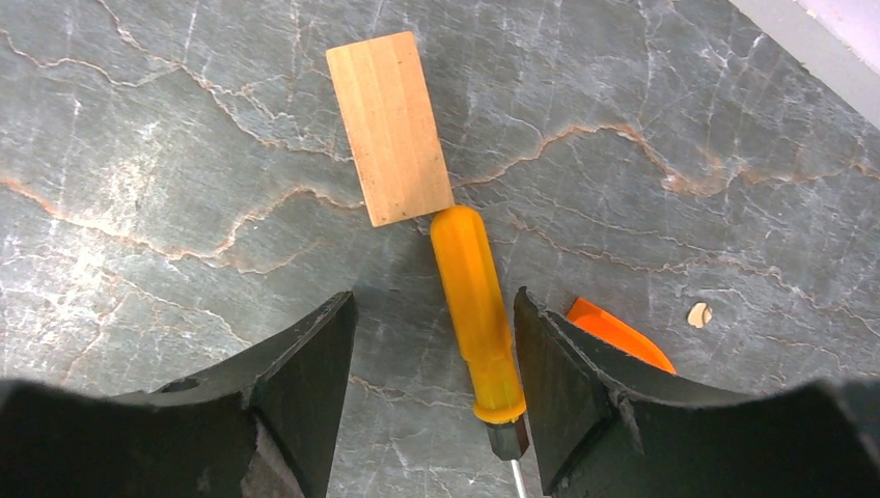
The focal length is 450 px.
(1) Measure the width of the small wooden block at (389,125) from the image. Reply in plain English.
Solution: I'd estimate 2.4 cm.
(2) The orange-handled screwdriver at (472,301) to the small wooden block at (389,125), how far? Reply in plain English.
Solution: 6.0 cm
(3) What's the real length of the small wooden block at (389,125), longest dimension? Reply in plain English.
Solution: Roughly 5.0 cm at its longest.
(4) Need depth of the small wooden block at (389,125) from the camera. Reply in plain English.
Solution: About 12.5 cm from the camera.
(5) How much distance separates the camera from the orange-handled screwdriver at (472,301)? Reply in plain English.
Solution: Its depth is about 14.4 cm.
